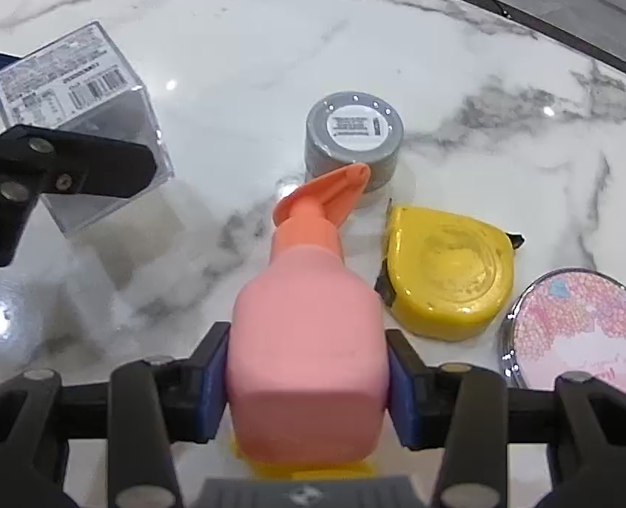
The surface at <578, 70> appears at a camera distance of 29.7 cm.
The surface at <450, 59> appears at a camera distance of 29.4 cm.
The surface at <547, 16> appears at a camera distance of 96.2 cm.
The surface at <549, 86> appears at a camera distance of 28.7 cm.
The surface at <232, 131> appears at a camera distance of 26.2 cm.
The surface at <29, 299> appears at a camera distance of 21.5 cm.
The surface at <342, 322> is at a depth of 12.2 cm.
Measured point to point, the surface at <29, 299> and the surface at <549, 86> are 29.0 cm apart.
